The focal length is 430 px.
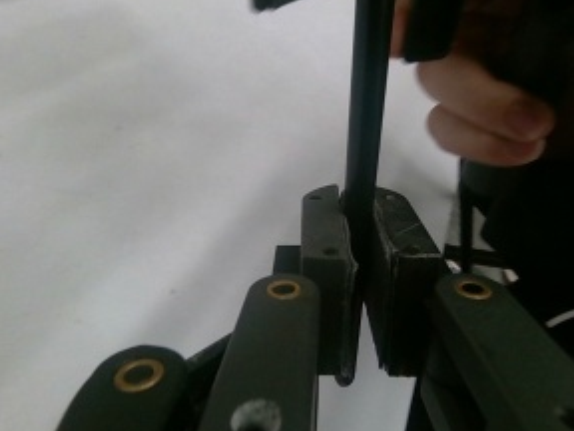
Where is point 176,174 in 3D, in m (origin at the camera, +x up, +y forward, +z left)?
(0.019, 0.204, 0.051)

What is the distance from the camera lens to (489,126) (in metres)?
0.14

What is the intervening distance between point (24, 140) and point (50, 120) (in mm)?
15

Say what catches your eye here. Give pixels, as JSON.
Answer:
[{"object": "black rod", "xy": [367, 98]}]

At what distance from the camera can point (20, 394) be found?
5.26 inches

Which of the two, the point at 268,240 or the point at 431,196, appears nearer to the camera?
the point at 268,240

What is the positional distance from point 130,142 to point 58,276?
0.07 metres

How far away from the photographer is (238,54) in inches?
10.69

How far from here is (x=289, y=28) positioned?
1.043 feet

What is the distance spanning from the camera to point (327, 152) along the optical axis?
27.3 centimetres

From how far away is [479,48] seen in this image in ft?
0.44

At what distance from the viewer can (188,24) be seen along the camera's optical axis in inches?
10.22

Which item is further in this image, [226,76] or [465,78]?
[226,76]

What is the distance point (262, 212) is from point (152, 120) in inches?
2.71

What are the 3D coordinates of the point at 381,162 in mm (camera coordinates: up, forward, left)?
(37, 302, -67)

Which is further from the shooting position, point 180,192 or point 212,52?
point 212,52

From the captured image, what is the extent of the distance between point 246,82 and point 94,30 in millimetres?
84

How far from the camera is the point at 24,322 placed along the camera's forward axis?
14.3 centimetres
